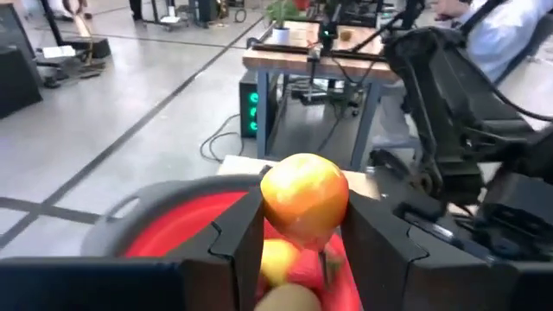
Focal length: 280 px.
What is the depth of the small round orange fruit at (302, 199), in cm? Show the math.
Physical span ≈ 3.0 cm
Edge pixels: (280, 231), (330, 161)
Span in the image = √((330 - 280)² + (231 - 161)²) = 86 px
Distance = focal length × physical span / span in the image = 280 × 3.0 / 86 = 9.8 cm
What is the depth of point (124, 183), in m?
1.773
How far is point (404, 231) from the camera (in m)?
0.069
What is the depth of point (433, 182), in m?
0.409
